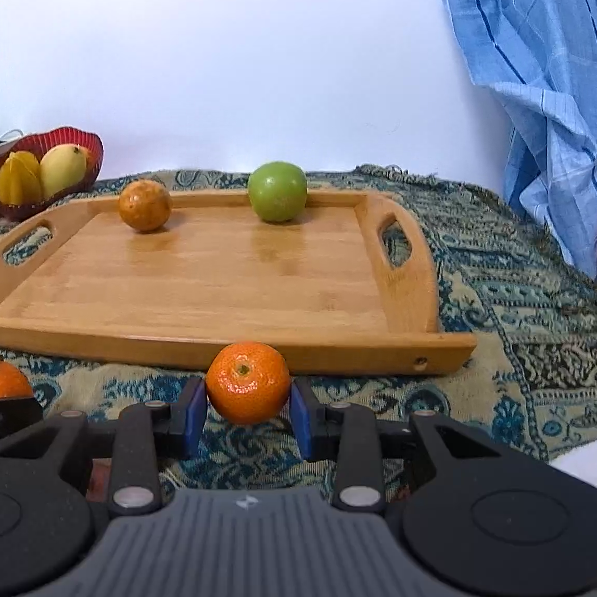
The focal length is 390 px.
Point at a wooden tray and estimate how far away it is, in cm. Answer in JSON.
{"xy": [315, 288], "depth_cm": 27.1}
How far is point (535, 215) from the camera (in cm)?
47.4
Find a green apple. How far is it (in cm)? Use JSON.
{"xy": [277, 187], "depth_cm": 34.4}
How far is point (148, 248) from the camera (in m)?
0.342
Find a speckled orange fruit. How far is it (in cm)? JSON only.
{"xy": [144, 203], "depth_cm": 34.9}
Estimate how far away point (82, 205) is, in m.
0.426
